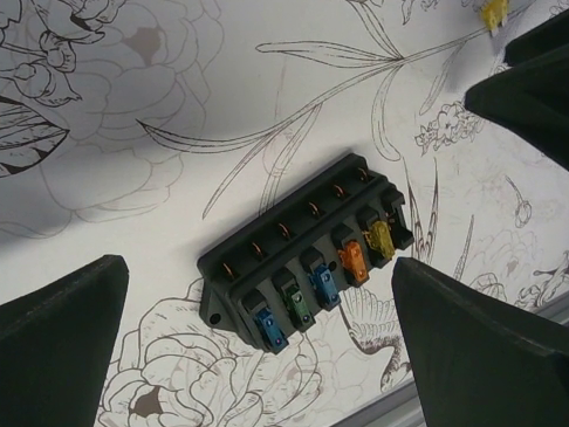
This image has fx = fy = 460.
### Which is closer to where the photo was taken from, the fuse box at (303, 261) or the spot at (134, 137)? Reply in plain English.
When the fuse box at (303, 261) and the spot at (134, 137) are compared by distance to the camera, the closer is the spot at (134, 137).

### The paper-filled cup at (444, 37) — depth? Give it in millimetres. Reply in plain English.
I can't spot any paper-filled cup.

